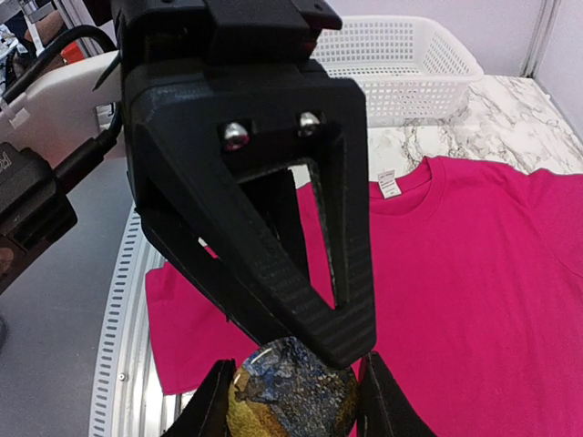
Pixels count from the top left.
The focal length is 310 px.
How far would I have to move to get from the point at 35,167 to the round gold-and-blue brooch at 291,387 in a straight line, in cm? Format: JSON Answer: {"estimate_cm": 9.1}
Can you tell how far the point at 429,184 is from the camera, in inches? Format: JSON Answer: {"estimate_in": 15.6}
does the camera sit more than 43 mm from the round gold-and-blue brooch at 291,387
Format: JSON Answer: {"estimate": true}
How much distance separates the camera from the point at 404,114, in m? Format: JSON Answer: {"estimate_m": 0.464}
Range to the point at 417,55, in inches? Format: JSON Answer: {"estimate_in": 22.2}
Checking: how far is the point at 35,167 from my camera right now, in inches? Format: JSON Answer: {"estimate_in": 2.5}
